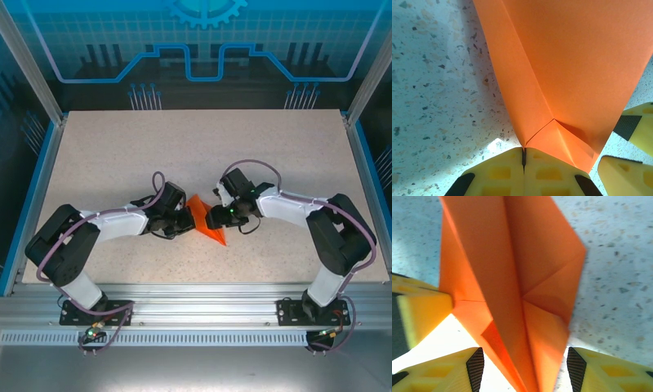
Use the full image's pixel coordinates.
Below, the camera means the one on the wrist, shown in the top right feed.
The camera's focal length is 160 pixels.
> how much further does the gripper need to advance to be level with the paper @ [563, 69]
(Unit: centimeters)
about 2 centimeters
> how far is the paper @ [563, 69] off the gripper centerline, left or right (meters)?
right by 0.02 meters
